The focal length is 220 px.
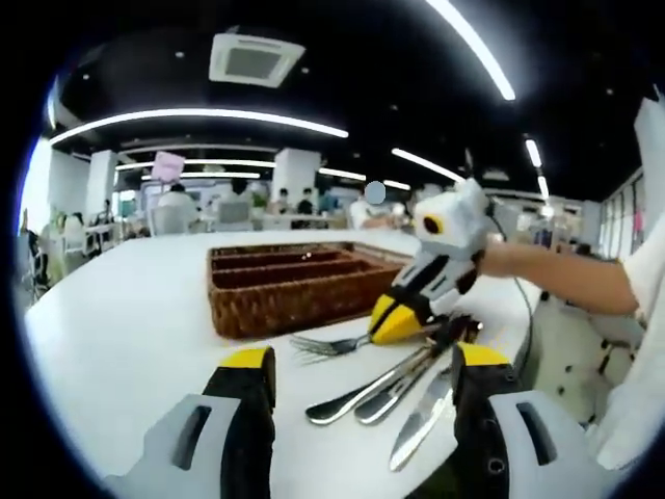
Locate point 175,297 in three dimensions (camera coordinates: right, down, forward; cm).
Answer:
(-27.0, 6.2, 24.7)

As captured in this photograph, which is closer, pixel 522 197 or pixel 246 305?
pixel 246 305

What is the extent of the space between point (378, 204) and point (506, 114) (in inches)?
101.15

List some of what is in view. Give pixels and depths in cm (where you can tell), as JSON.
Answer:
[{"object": "white table", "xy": [125, 333]}, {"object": "knife", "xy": [421, 417], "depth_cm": 11.7}, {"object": "fork", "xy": [331, 344], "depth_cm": 20.8}, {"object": "wicker tray", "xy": [296, 301], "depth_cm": 22.7}]

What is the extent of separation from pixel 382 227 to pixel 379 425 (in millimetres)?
1575

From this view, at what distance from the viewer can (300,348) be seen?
7.68 inches

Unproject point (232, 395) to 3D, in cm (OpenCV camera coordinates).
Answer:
(-4.6, 5.3, 6.2)

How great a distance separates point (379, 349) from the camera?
0.203 m

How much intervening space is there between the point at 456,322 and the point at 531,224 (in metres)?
5.312

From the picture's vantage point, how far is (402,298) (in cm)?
22.7

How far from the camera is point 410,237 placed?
128.0 cm

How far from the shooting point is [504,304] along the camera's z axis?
12.46 inches

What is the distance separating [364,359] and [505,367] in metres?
0.138

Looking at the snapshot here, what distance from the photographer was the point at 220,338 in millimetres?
186

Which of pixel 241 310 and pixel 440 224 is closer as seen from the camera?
pixel 241 310

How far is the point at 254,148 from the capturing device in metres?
3.906

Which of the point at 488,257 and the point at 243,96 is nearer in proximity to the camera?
the point at 488,257

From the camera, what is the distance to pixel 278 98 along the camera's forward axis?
248.8 cm
